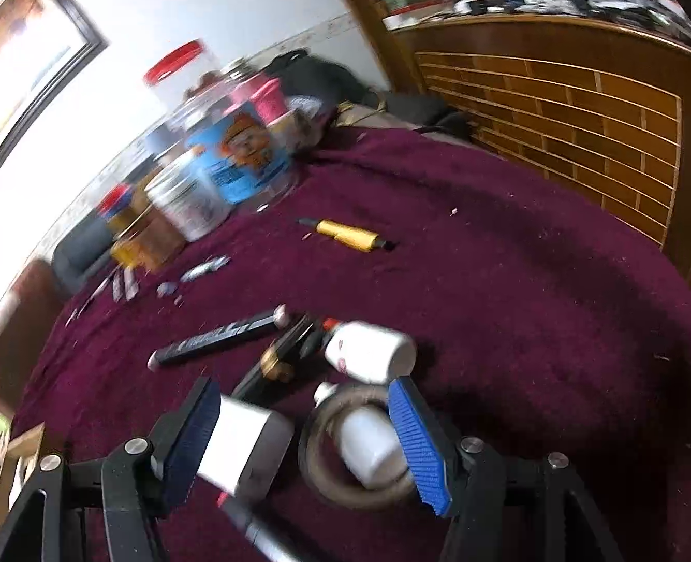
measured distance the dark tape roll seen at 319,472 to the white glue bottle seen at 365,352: 0.06 m
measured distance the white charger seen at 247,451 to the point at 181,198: 0.34 m
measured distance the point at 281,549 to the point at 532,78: 0.91 m
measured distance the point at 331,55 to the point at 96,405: 1.74 m
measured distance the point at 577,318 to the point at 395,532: 0.14 m
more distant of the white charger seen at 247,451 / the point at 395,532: the white charger seen at 247,451
